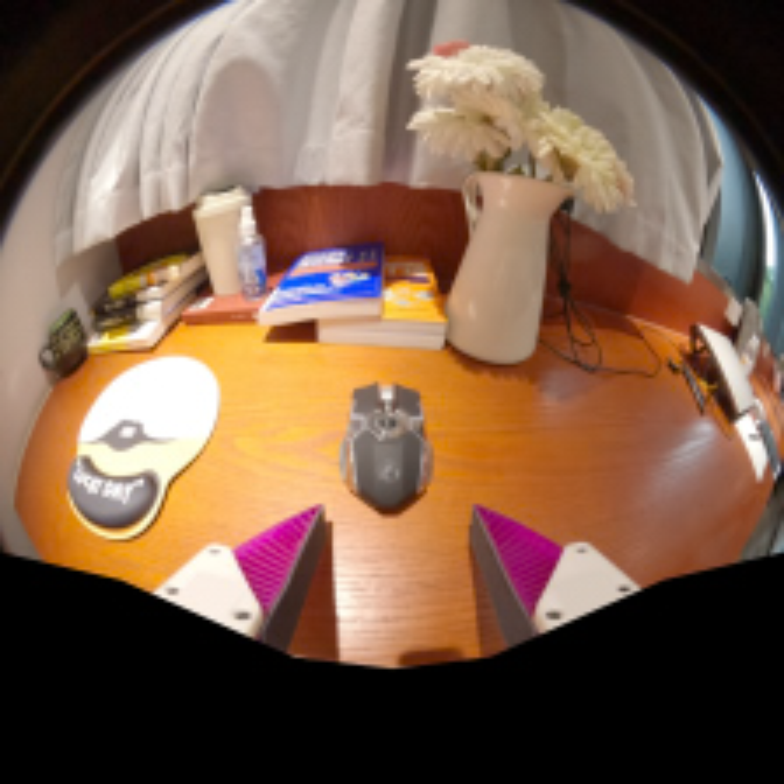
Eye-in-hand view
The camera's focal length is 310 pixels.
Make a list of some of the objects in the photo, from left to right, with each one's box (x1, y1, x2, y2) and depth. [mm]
red book: [182, 294, 262, 326]; 377 mm
white paper cup: [192, 189, 252, 294]; 307 mm
clear spray bottle: [238, 206, 266, 301]; 339 mm
blue book: [259, 242, 385, 326]; 369 mm
yellow book: [318, 256, 448, 350]; 347 mm
black computer mouse: [340, 385, 434, 511]; 209 mm
white pitcher vase: [444, 172, 570, 364]; 309 mm

